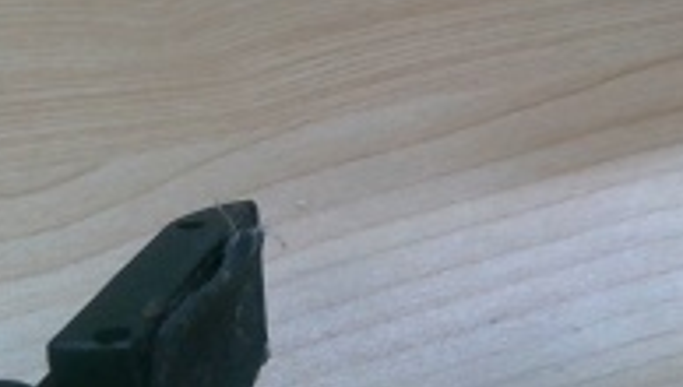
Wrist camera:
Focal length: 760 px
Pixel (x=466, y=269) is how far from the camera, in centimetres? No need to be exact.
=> approx. 14 centimetres
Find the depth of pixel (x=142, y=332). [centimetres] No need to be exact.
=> approx. 7 centimetres
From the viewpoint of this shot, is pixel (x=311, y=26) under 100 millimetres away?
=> no
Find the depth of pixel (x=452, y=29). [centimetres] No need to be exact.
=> approx. 18 centimetres
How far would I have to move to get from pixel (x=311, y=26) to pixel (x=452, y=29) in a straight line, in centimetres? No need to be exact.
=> approx. 3 centimetres
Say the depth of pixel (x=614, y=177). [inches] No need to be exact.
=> approx. 6 inches
